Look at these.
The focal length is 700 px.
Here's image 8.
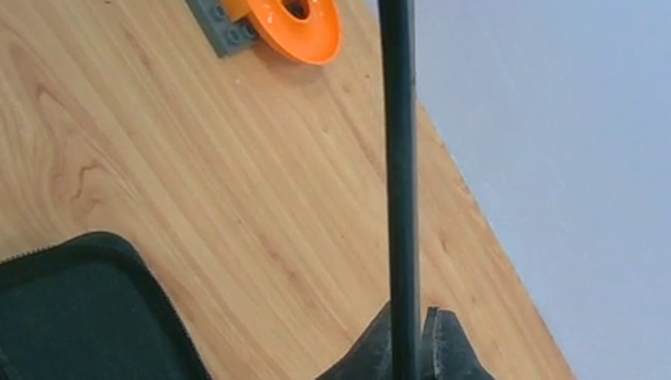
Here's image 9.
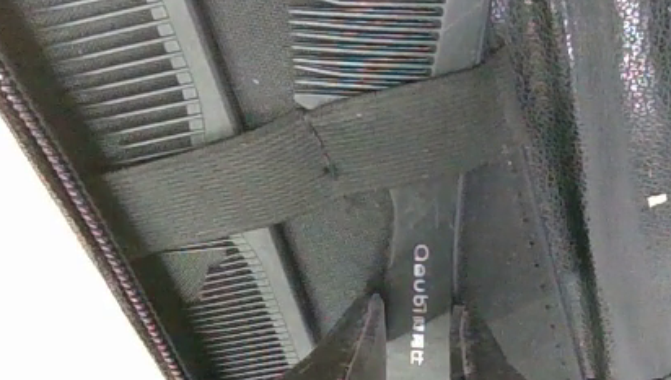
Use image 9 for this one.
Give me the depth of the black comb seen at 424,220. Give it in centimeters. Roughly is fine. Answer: 14
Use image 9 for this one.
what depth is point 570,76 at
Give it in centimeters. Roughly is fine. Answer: 12
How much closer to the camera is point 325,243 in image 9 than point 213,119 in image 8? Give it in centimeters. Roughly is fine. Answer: 29
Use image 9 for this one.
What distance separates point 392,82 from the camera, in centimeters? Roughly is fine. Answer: 13
